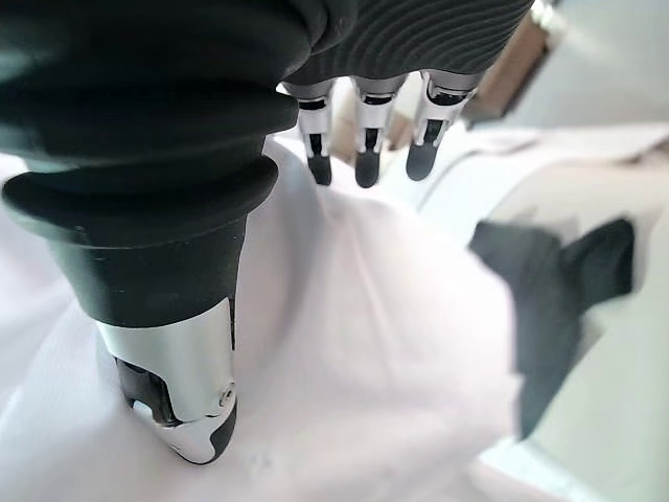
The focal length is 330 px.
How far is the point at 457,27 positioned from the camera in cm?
7.6

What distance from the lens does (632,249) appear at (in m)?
0.37

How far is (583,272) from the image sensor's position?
15.63 inches

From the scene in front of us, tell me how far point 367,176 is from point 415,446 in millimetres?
117

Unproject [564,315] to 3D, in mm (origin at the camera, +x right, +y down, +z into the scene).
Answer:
(286, 58, 386)

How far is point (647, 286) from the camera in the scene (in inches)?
13.48

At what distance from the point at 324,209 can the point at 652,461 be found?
15.19 inches

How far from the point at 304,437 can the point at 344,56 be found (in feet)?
0.35

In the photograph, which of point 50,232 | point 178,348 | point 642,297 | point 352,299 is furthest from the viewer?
point 642,297

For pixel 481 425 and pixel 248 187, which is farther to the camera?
pixel 481 425

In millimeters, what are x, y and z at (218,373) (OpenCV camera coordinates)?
(-28, 30, 90)

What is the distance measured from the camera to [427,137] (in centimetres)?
13.8

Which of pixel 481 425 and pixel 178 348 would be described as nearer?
pixel 178 348

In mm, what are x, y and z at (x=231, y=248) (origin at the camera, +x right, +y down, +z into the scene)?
(-20, -4, 75)

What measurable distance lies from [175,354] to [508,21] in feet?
0.37

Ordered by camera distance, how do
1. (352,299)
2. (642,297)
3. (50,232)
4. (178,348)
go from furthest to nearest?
1. (642,297)
2. (352,299)
3. (178,348)
4. (50,232)

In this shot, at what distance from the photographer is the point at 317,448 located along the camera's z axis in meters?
0.10

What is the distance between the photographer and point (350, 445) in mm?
100

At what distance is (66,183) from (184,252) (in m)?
0.02

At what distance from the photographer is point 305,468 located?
0.10 metres

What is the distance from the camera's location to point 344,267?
0.12 m

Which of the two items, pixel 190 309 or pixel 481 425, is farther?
pixel 481 425

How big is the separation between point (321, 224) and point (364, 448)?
2.91 inches
